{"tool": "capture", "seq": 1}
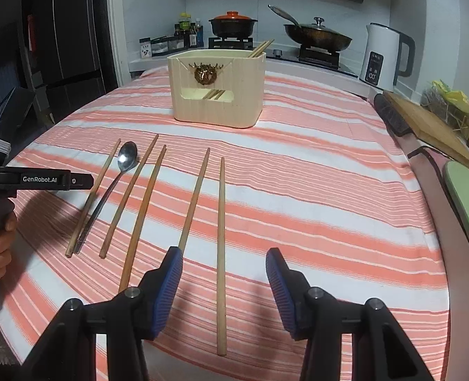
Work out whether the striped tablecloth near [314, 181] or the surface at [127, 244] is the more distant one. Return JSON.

{"value": "striped tablecloth near [314, 181]"}

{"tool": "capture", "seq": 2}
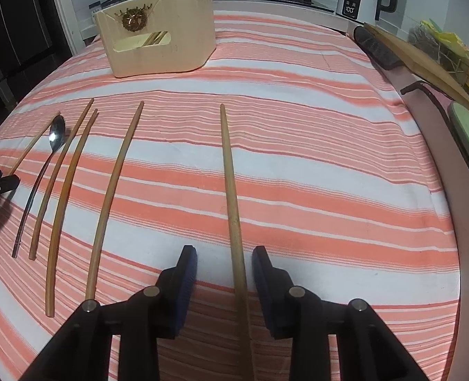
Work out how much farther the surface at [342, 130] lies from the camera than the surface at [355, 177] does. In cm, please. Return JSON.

{"value_cm": 3.1}

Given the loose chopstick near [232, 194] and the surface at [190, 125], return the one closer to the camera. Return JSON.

{"value": "loose chopstick near [232, 194]"}

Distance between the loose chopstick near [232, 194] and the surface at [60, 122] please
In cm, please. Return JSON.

{"value_cm": 22.9}

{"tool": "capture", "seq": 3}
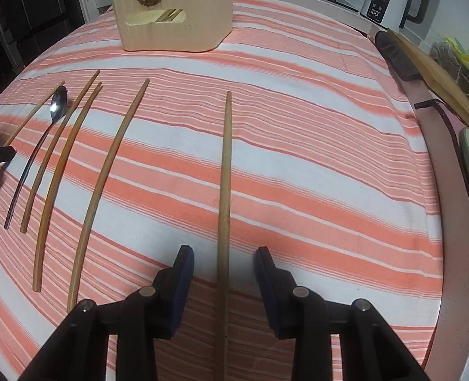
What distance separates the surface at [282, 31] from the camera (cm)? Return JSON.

{"value_cm": 30.3}

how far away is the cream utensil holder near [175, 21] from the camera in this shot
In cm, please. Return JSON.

{"value_cm": 20.3}

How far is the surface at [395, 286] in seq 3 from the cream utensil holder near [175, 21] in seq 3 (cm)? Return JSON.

{"value_cm": 36.4}

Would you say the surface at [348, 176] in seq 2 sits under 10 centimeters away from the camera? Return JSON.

{"value": false}

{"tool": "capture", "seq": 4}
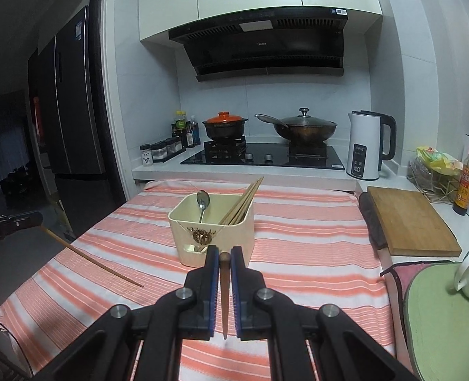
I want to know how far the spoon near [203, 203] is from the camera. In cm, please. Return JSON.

{"value_cm": 51.5}

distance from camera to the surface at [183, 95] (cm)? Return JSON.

{"value_cm": 140.4}

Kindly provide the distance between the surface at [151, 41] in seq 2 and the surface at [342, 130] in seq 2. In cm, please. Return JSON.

{"value_cm": 26.6}

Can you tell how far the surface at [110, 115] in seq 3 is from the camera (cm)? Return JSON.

{"value_cm": 17.9}

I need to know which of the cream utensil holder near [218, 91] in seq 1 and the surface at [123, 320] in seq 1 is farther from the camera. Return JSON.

{"value": "cream utensil holder near [218, 91] in seq 1"}

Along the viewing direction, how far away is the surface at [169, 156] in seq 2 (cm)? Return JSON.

{"value_cm": 17.4}

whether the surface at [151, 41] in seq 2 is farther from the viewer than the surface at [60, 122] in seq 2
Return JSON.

{"value": true}

